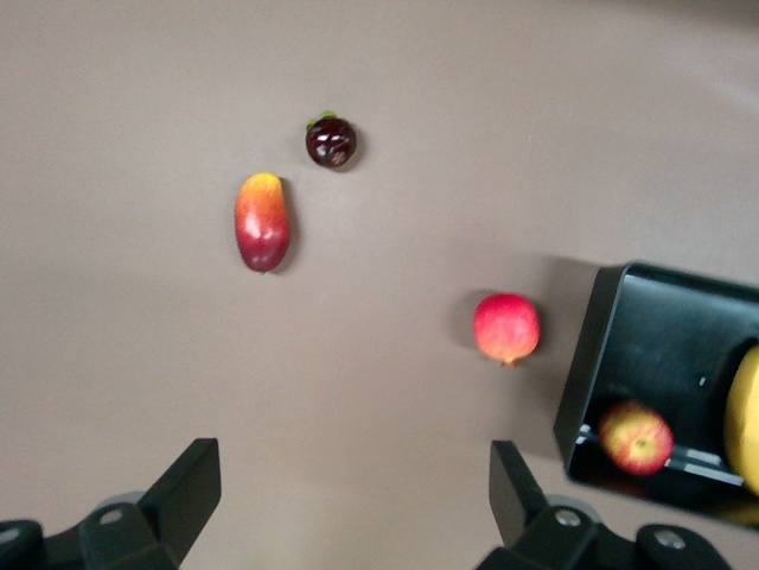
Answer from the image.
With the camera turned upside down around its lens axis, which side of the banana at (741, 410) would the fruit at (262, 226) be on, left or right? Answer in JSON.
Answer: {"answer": "right"}
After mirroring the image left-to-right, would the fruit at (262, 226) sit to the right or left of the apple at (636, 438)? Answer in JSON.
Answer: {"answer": "right"}
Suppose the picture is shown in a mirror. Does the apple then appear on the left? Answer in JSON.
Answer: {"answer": "yes"}
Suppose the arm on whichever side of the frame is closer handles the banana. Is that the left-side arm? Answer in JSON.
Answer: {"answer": "no"}
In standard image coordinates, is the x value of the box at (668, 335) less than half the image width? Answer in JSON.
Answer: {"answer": "no"}
